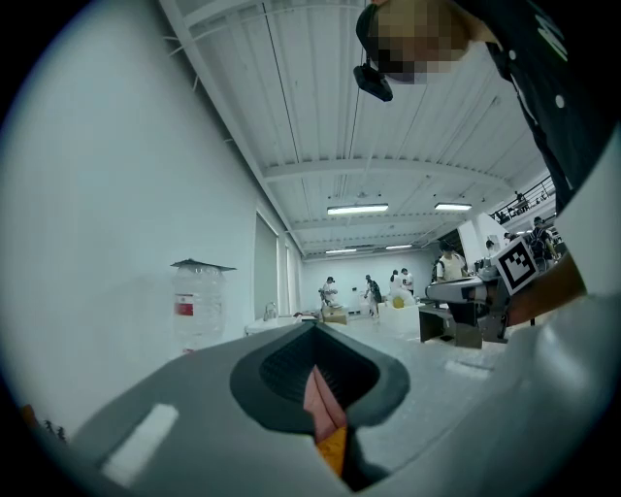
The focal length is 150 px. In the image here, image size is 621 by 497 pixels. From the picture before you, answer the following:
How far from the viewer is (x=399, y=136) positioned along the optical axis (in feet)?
4.628

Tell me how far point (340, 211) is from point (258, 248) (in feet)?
5.032

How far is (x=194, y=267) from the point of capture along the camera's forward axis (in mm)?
594

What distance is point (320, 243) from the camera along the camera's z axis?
4571 mm

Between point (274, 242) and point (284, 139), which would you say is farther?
point (274, 242)

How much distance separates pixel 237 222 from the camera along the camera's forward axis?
1480mm

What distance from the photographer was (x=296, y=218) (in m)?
3.496

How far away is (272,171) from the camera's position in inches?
73.99

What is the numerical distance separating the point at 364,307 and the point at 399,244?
238.0 centimetres

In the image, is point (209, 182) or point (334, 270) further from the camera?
point (334, 270)

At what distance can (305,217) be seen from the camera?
346.2cm

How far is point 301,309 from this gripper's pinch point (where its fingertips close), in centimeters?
446.9

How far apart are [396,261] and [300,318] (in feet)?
13.222

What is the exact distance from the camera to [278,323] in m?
1.628

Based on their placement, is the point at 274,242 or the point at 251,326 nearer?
the point at 251,326

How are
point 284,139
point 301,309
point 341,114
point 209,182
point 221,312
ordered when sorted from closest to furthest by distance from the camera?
point 221,312, point 209,182, point 341,114, point 284,139, point 301,309

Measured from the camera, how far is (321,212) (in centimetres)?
324.1

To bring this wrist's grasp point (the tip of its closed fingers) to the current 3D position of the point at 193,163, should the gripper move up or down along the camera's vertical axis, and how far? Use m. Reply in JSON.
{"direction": "up", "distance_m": 0.707}

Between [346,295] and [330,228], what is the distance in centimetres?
226.3

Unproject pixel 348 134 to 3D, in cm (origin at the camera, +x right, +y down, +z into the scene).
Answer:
(45.5, -138.1, 146.5)

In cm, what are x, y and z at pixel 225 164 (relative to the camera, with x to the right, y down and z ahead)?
(-88.2, -88.0, 126.8)

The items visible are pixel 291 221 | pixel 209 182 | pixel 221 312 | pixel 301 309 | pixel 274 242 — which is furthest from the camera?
pixel 301 309

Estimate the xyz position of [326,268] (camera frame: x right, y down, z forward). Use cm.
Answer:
(51.1, 62.3, 472.9)

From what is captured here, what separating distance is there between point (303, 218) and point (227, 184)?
2301 mm

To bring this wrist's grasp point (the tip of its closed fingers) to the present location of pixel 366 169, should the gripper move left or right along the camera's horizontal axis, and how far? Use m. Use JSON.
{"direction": "right", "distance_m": 0.731}

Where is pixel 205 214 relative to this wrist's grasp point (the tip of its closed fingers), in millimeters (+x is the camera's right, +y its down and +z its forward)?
(-844, -334, 888)

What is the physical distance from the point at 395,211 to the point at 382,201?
0.672 meters
